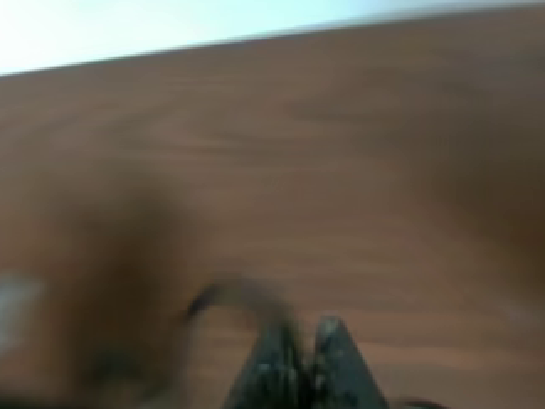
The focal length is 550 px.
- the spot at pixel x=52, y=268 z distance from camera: 53 cm
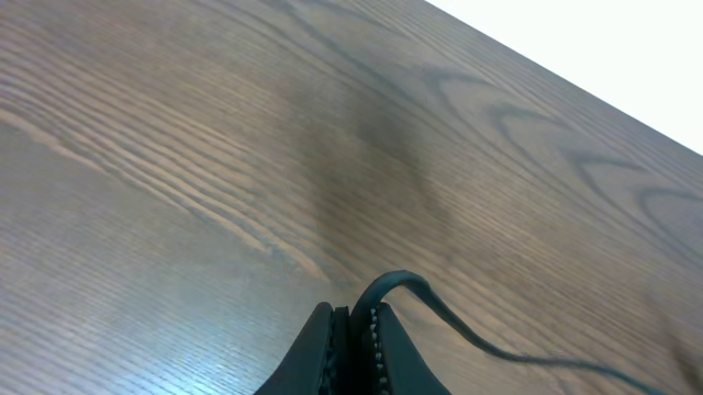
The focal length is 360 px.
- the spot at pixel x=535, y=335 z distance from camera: 35 cm
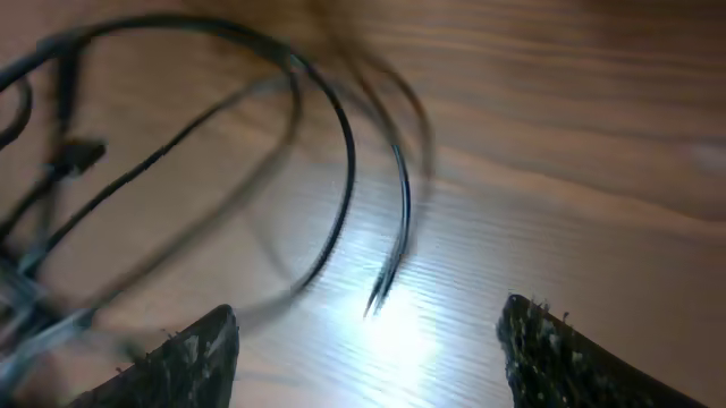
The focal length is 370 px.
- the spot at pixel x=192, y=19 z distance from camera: 25 cm
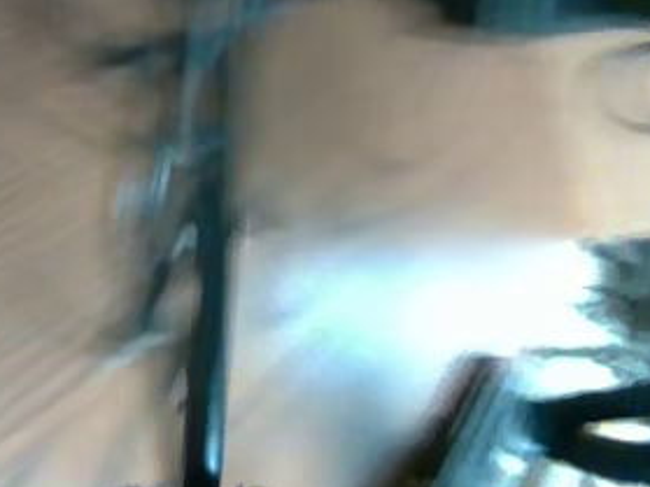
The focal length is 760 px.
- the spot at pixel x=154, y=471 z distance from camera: 34 cm
